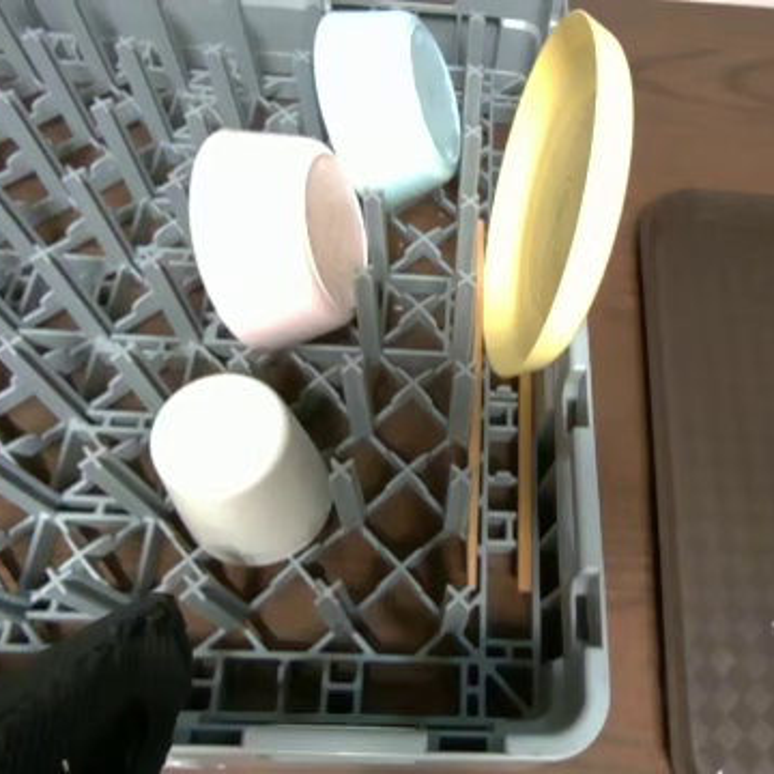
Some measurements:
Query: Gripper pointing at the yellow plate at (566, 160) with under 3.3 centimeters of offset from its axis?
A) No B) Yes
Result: A)
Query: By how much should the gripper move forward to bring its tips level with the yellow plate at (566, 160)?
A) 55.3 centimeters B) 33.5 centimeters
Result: B)
